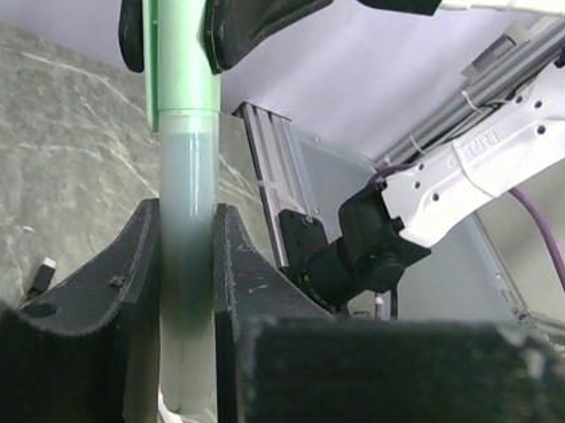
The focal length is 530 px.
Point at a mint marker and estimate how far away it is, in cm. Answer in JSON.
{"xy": [182, 87], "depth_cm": 13.0}
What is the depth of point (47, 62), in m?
0.584
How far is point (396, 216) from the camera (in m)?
0.494
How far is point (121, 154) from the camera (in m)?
0.561
